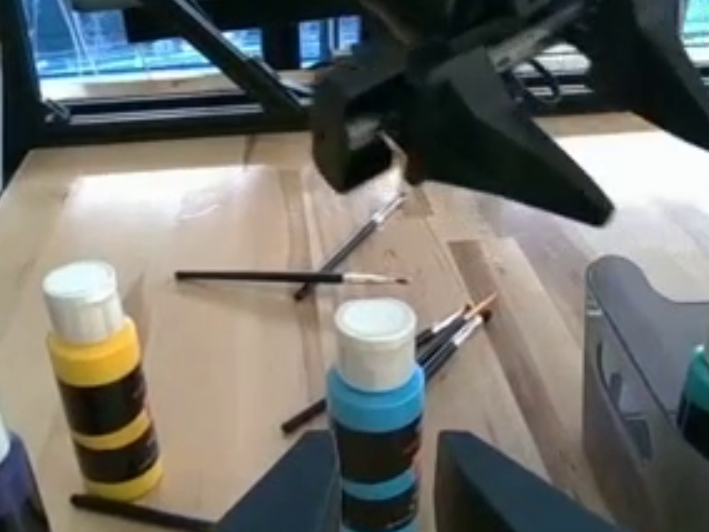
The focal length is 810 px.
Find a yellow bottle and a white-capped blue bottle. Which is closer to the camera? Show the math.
Yellow bottle: pixel (96, 355), depth ≈ 29.9 cm
White-capped blue bottle: pixel (373, 378), depth ≈ 26.5 cm
Compare the depths: 26.5 < 29.9
Closer: white-capped blue bottle
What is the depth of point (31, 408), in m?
0.394
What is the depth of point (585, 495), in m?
0.331
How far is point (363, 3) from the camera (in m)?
0.339
